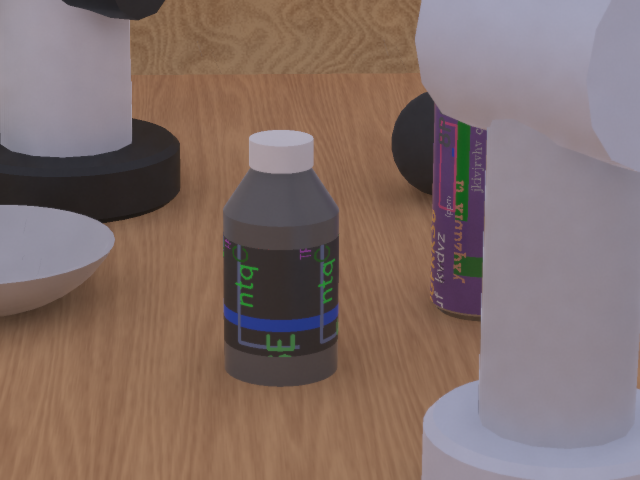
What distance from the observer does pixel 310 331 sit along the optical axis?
955 mm

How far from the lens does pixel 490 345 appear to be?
81.2 cm

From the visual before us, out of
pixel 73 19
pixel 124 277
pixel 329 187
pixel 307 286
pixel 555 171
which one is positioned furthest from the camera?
pixel 329 187

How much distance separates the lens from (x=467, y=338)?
1.023 m

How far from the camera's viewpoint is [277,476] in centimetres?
86.2

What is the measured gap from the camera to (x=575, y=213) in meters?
0.775

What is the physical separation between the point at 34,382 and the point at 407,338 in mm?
189

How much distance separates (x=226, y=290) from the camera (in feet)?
3.159

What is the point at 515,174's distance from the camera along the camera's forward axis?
2.560 ft

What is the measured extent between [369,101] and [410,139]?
26.8 cm

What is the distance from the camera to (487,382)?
81.8 centimetres

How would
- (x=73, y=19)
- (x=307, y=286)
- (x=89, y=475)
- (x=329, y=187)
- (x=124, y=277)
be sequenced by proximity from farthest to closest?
(x=329, y=187) → (x=73, y=19) → (x=124, y=277) → (x=307, y=286) → (x=89, y=475)

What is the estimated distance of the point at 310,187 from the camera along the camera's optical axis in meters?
0.945

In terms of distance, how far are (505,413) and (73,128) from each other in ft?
1.552

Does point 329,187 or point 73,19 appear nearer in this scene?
point 73,19

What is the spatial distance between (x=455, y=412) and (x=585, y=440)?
60 mm

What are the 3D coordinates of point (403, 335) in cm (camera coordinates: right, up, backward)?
(4.2, -4.8, -102.6)

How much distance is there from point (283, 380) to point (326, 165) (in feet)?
1.272

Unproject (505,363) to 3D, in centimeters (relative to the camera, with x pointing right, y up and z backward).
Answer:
(7.3, -4.9, -80.5)

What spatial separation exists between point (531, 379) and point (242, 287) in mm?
195

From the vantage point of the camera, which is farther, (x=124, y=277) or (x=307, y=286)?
(x=124, y=277)

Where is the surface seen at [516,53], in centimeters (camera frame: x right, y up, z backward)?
(7.3, 6.9, -75.4)

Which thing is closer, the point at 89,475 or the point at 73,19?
the point at 89,475
